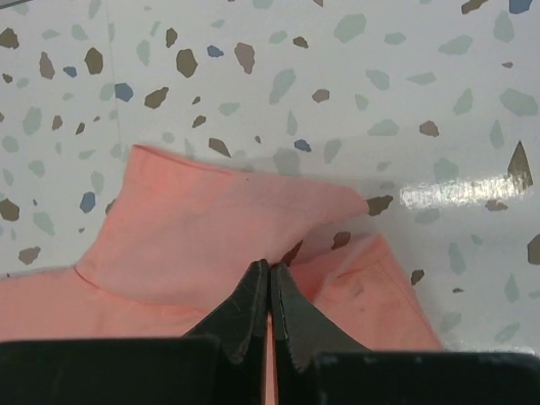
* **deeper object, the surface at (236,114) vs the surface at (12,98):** surface at (12,98)
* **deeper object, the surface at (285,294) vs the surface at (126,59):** surface at (126,59)
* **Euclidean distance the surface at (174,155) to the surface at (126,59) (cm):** 7.6
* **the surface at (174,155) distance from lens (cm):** 27.0
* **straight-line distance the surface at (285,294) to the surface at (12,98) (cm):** 29.6
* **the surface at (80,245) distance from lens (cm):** 28.7
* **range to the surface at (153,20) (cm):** 27.5
